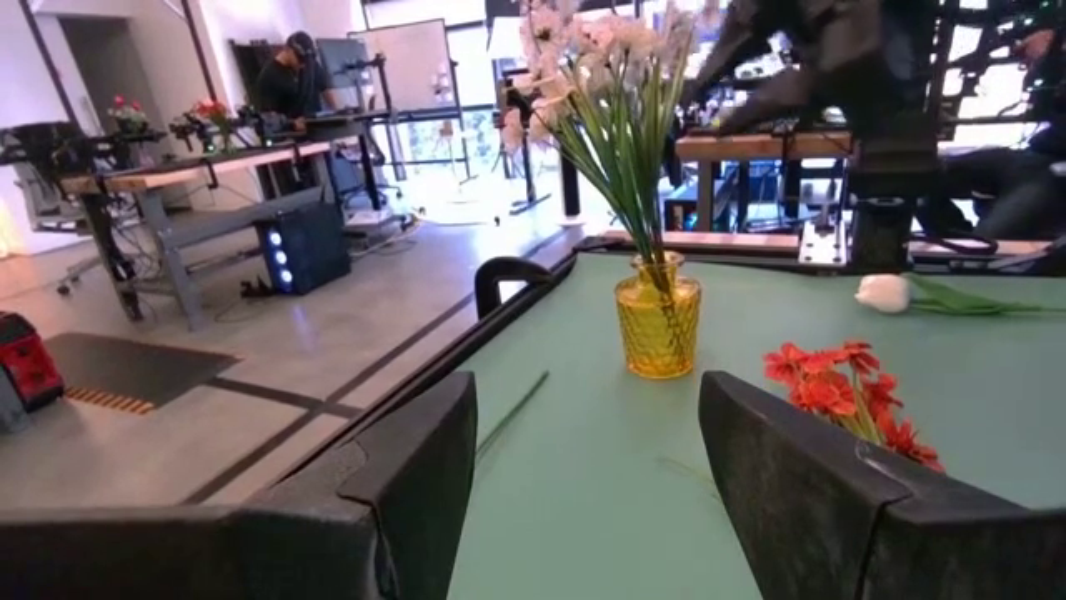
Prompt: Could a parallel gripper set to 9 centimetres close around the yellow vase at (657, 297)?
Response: yes

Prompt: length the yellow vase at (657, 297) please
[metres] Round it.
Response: 0.10

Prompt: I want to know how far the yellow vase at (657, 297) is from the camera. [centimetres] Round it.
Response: 45

